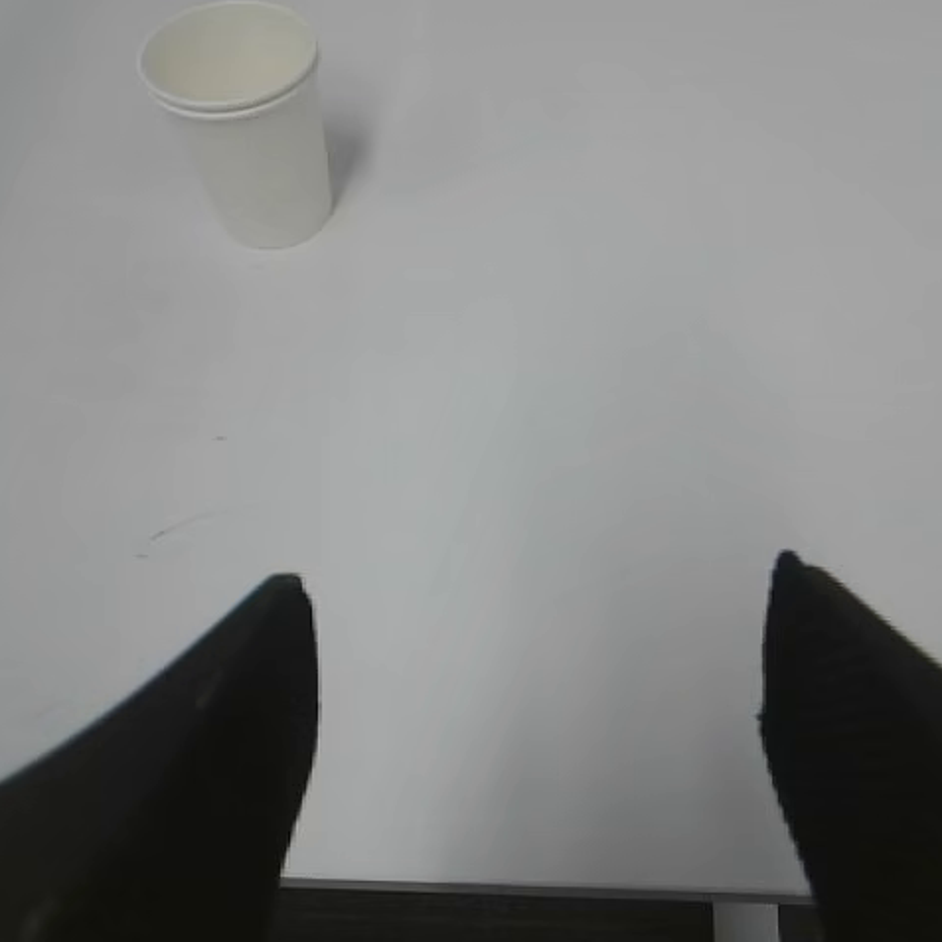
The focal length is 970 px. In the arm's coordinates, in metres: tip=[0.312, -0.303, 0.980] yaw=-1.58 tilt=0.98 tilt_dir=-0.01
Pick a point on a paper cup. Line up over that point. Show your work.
Paper cup: pixel (230, 68)
Spot straight below the gripper: (528, 878)
Error right in the image: about -0.129 m
Error up in the image: about 0.330 m
Image right, in the arm's axes = (cos(yaw), sin(yaw)) = (cos(-1.58), sin(-1.58)) = (-0.009, -1.000)
Image up, in the arm's axes = (-sin(yaw), cos(yaw)) = (1.000, -0.009)
Move = error right * image right + error up * image up = -0.129 * (-0.009, -1.000) + 0.330 * (1.000, -0.009) = (0.331, 0.126) m
Target = tip + move = (0.312, -0.303) + (0.331, 0.126) = (0.643, -0.177) m
Distance to move = sqrt(0.331^2 + 0.126^2) = 0.354 m
Already lined up (within 0.02 m)? 0.354 >= 0.02, so no
